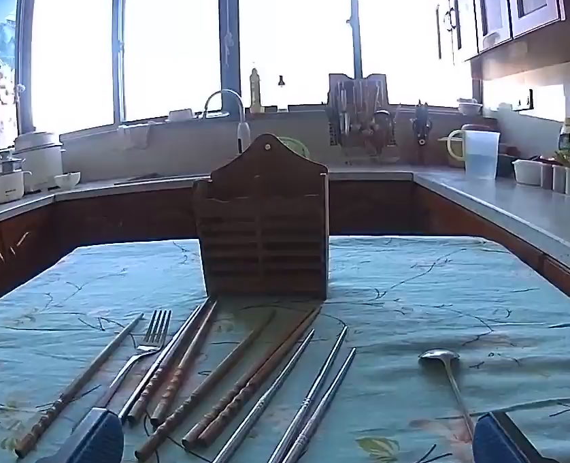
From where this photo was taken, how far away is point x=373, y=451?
220 mm
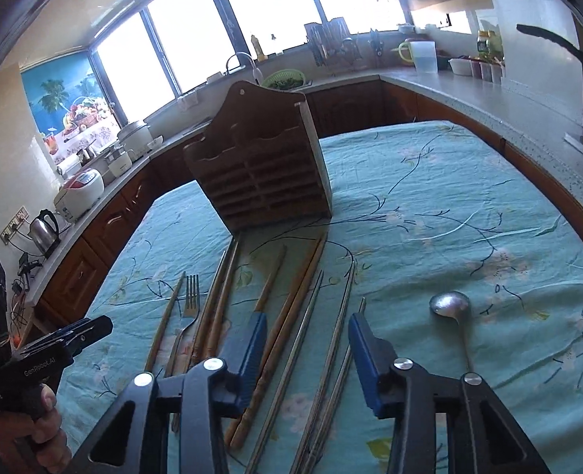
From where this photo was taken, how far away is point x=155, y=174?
1353 mm
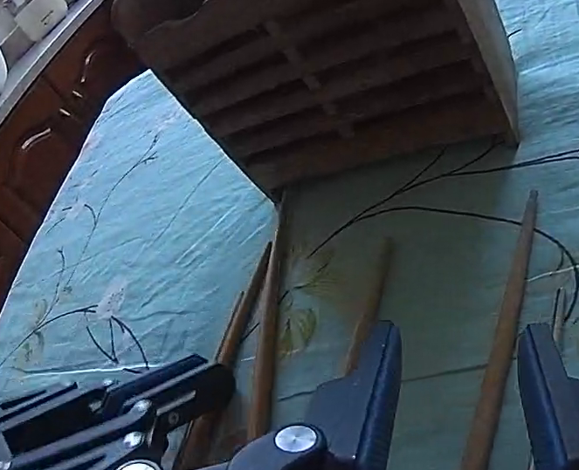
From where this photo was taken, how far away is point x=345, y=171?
272 mm
